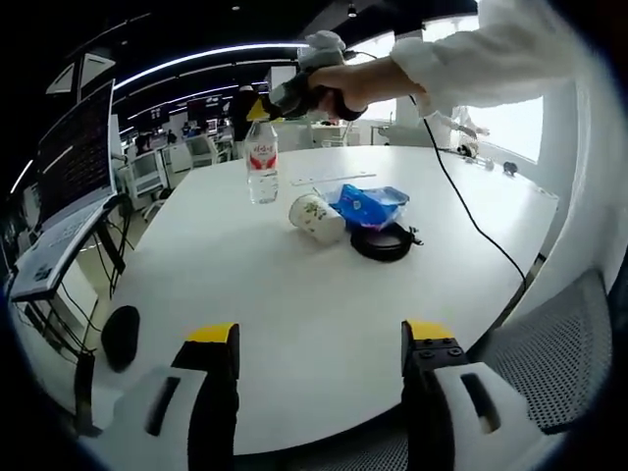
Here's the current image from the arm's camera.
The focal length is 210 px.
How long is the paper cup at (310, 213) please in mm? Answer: roughly 102 millimeters
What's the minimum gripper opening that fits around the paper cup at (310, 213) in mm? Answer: roughly 59 millimeters
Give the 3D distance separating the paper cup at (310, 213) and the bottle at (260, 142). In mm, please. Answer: roughly 151 millimeters
